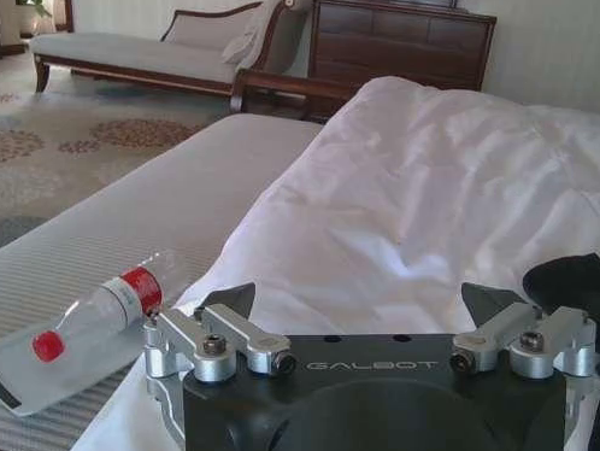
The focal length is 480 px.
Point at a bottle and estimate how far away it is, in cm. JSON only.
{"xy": [157, 281], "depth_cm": 63.2}
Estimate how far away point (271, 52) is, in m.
3.024
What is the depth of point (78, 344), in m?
0.554
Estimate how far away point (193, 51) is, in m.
3.419
